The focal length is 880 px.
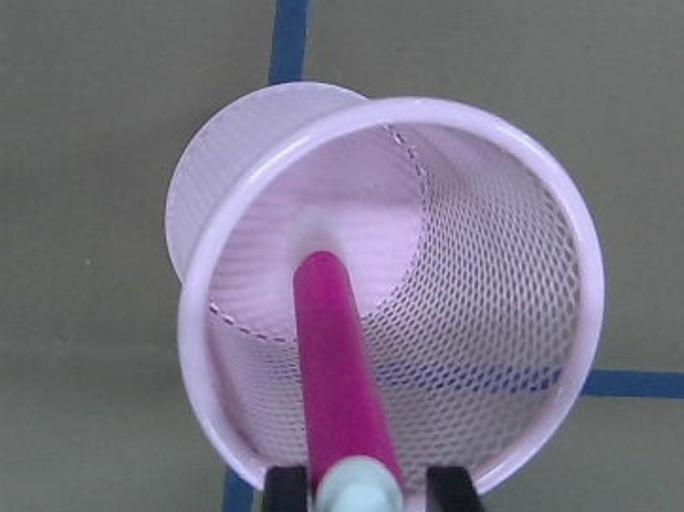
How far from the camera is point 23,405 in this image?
26.5 cm

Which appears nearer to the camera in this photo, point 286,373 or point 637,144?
point 286,373

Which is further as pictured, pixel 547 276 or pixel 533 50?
pixel 533 50

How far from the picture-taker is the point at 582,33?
27.9 cm

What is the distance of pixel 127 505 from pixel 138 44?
0.477 ft

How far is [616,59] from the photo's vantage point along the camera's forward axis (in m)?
0.284

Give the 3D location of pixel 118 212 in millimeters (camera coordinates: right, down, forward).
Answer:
(-66, -13, 256)

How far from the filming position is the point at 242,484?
29.1 centimetres

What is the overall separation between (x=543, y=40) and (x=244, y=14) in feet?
0.312

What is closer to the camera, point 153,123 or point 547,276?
point 547,276

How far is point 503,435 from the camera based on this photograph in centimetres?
20.2

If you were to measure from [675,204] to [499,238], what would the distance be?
11.1cm

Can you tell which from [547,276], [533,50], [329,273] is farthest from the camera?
[533,50]

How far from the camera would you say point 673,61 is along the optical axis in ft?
0.949

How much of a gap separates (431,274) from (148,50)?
0.104 metres

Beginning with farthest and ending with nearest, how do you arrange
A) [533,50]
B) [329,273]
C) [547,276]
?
1. [533,50]
2. [329,273]
3. [547,276]

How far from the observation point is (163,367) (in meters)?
0.273

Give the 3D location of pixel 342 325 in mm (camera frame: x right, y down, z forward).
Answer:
(0, 17, 215)

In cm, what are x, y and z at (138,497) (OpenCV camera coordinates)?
(-6.5, 7.7, 28.2)

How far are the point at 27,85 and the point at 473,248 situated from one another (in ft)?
0.430

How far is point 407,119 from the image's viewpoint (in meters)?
0.174

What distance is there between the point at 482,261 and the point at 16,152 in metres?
0.133

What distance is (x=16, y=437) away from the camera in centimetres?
26.7
